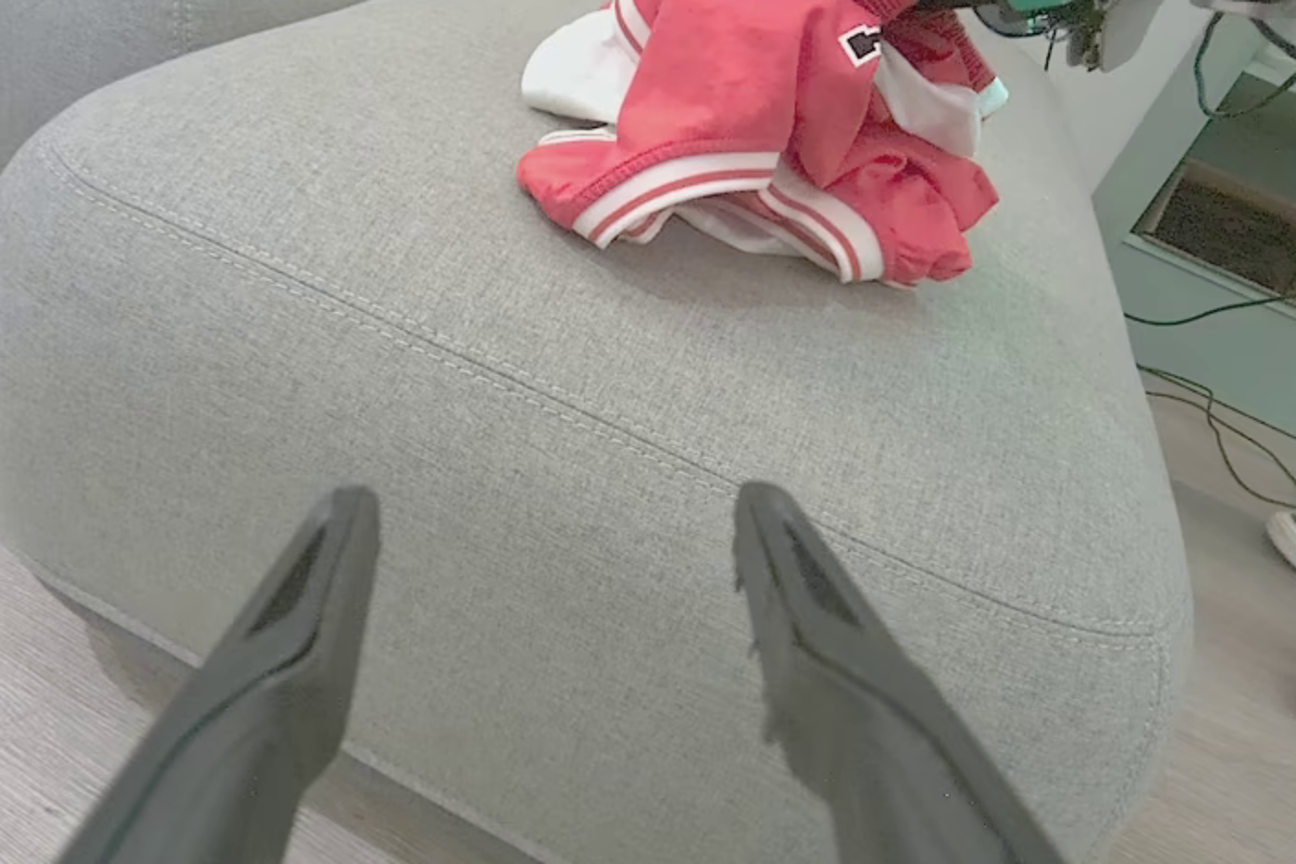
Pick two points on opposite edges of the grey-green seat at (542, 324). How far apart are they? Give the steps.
Physical size: about 50.1 cm
Edge pixels: (114, 86), (1177, 678)
Size in the image = sqrt((1177 - 114)^2 + (678 - 86)^2) = 1217 px
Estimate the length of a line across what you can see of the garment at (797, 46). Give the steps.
Physical size: about 18.1 cm
Edge pixels: (567, 25), (984, 63)
Size in the image = sqrt((984 - 567)^2 + (63 - 25)^2) = 419 px
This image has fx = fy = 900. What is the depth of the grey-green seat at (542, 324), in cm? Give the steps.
Depth = focal length * physical size / size in the image = 900 * 50.1 / 1217 = 37.1 cm
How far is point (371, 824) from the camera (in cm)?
52.0
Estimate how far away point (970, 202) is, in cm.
37.7
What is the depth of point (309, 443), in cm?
34.6
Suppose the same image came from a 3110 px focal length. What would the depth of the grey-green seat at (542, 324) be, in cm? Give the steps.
Depth = focal length * physical size / size in the image = 3110 * 50.1 / 1217 = 128.0 cm
